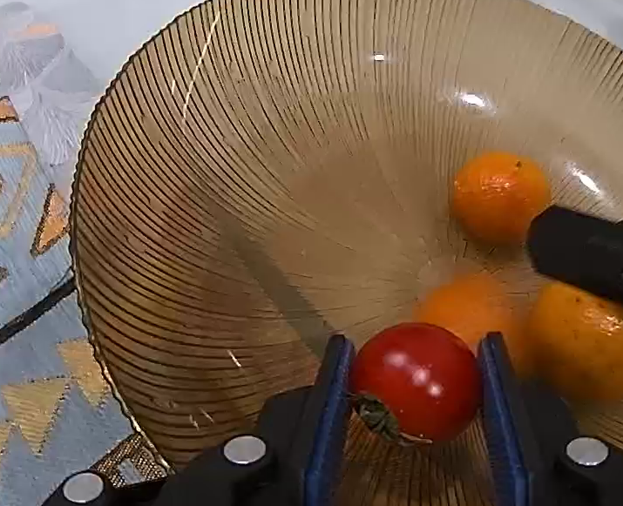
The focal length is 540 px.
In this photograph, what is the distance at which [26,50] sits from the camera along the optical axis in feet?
0.808

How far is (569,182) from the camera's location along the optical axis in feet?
0.795

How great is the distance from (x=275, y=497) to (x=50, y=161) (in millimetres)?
184

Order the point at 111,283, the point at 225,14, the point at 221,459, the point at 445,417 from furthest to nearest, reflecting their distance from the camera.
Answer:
1. the point at 225,14
2. the point at 111,283
3. the point at 445,417
4. the point at 221,459

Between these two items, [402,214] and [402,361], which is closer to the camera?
[402,361]

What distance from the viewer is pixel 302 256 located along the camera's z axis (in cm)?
21.2

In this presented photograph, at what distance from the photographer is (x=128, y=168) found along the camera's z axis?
157 mm

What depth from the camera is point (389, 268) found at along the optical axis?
0.217 metres

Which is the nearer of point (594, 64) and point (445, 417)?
point (445, 417)

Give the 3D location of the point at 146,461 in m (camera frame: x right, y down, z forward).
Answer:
(-0.052, 0.063, 0.151)

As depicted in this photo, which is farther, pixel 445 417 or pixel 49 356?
pixel 49 356

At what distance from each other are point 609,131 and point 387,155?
115 millimetres

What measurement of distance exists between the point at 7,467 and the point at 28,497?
0.012 meters

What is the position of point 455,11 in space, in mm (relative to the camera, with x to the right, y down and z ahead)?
(68, -119, 240)

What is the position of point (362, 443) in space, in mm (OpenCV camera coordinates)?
(15, 62, 166)

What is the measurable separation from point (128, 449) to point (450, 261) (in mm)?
148

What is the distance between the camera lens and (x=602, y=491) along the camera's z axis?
0.211ft

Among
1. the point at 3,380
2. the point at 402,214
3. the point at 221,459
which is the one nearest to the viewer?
the point at 221,459

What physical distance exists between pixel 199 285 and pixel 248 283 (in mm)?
22

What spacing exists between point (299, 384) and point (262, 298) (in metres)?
0.036

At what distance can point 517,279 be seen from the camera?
0.221 m

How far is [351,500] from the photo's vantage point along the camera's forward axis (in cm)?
14.5

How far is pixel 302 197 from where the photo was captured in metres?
0.226
